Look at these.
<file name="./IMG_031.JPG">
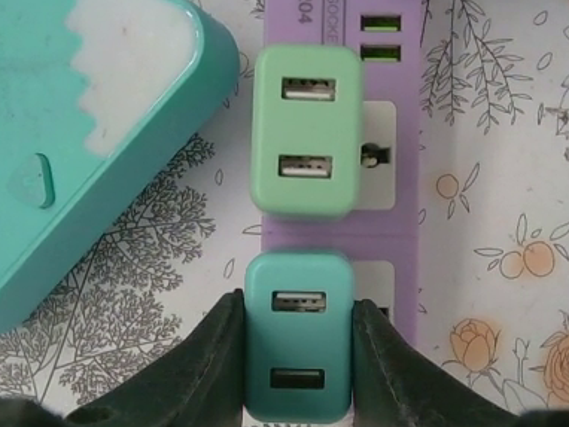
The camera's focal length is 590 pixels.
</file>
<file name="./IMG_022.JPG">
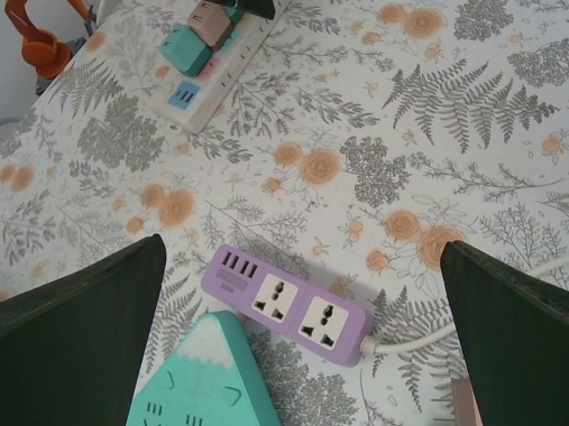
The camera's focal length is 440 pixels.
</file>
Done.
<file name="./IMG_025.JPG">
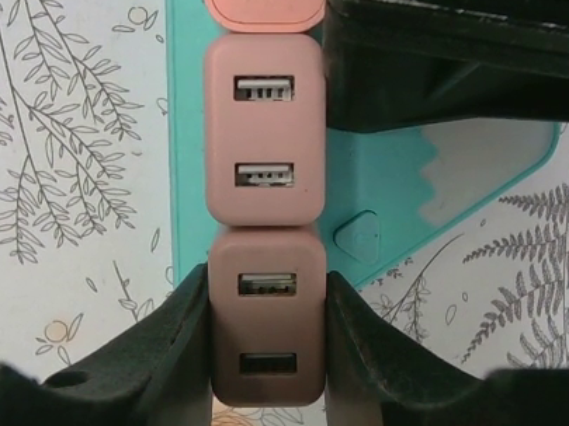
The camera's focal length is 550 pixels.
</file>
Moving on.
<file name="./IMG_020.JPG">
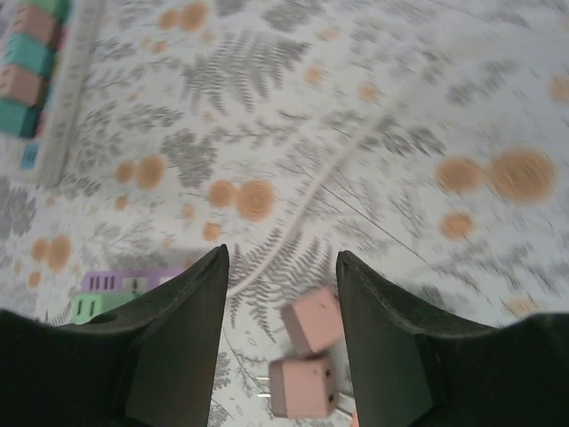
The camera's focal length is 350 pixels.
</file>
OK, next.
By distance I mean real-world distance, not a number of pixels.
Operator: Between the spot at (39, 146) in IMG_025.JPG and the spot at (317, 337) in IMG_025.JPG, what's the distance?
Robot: 11.5 cm
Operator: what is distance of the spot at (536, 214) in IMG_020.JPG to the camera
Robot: 23.9 cm
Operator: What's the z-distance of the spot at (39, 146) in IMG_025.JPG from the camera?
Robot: 17.8 cm
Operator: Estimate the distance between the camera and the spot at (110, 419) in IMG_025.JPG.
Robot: 4.8 cm
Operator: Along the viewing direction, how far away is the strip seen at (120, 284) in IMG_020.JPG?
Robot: 34.9 cm
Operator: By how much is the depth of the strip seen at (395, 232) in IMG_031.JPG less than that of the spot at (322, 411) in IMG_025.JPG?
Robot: 4.5 cm
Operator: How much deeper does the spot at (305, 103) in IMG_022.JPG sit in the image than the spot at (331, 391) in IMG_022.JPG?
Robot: 11.5 cm
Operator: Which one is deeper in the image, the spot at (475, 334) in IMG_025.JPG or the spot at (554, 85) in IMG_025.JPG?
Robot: The spot at (475, 334) in IMG_025.JPG
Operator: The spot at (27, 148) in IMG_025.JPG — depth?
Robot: 17.7 cm
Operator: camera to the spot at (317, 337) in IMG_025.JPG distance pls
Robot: 12.1 cm
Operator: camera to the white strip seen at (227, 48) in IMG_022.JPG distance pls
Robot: 52.3 cm
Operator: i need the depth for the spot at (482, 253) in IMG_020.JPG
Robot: 24.9 cm
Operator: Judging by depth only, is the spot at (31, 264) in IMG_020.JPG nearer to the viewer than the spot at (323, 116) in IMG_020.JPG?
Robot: No
